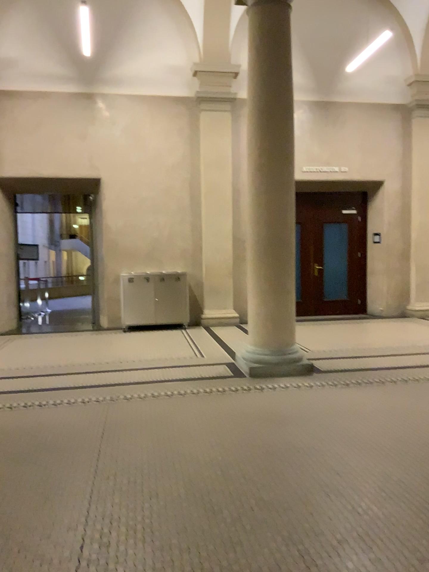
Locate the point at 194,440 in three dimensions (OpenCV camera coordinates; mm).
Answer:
(-135, 1127, 3346)

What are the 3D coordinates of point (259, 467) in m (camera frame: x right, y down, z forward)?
(0.28, 1.14, 2.91)

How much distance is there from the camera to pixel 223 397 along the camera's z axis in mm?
4367

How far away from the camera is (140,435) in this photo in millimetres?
3443

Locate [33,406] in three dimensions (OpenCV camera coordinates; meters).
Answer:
(-1.59, 1.12, 4.20)

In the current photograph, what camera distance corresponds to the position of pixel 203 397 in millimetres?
4383

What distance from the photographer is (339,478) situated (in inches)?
109

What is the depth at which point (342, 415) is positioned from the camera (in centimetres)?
383

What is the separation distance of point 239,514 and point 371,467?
979 millimetres

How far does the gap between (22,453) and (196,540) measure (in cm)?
156

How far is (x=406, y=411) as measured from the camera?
3.93m

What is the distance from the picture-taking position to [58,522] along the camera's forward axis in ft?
7.66

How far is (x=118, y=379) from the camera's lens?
196 inches

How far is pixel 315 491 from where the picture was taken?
2600 mm

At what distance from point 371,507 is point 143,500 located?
1.19m
